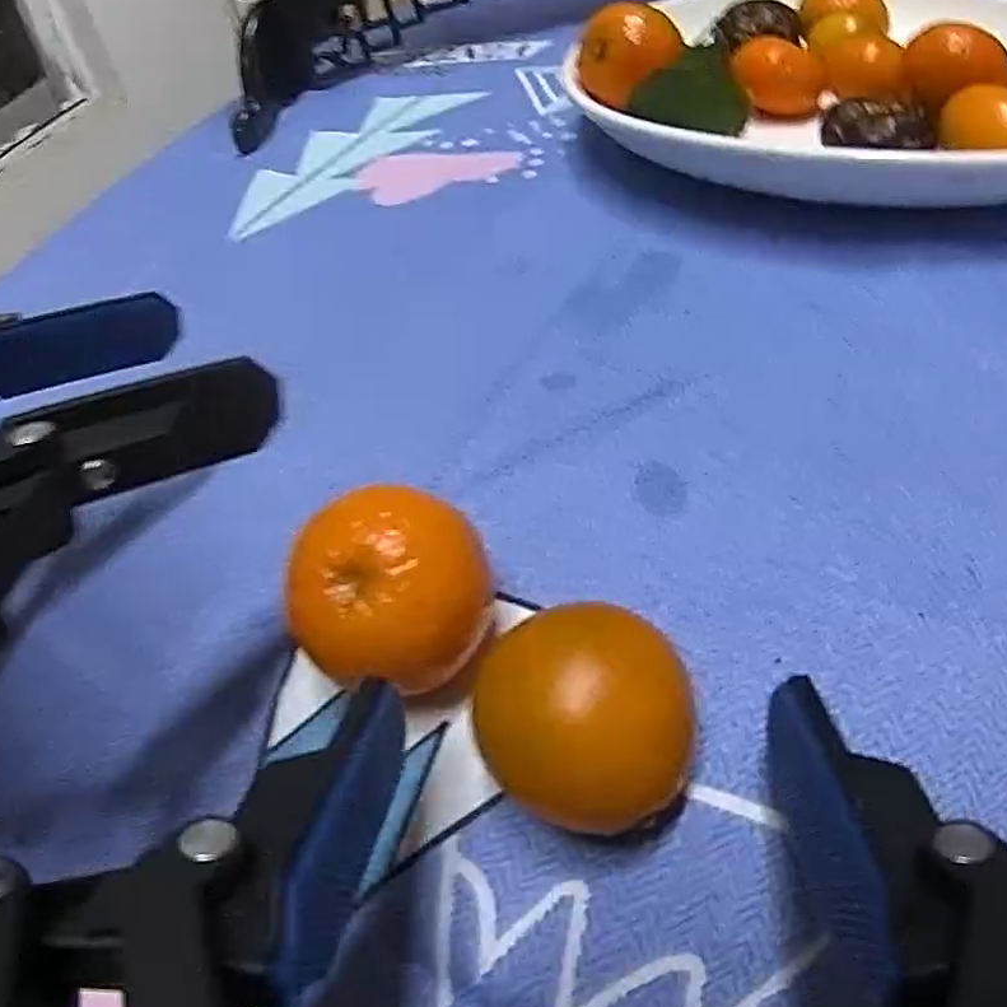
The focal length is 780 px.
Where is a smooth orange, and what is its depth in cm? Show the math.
Location: (388, 573)
Opposite edges: (288, 569), (490, 605)
Span in pixels = √((490 − 288)² + (605 − 569)²) = 205 px
True span ≈ 3.8 cm
Depth = focal length × true span ÷ span in pixels = 780 × 3.8 ÷ 205 = 14.5 cm
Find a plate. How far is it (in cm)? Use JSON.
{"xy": [777, 159], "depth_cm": 21.0}
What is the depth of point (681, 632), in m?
0.15
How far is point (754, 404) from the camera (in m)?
0.19
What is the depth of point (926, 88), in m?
0.23
